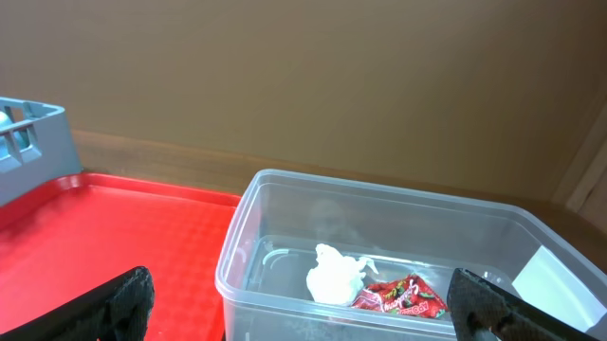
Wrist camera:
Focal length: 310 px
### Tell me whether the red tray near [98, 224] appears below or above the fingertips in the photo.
above

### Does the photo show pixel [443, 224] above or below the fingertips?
above

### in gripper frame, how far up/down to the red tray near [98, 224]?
14.6 centimetres down

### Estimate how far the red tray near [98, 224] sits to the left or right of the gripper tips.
25.0 centimetres left

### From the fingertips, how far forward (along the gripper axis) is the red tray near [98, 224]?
23.9 centimetres

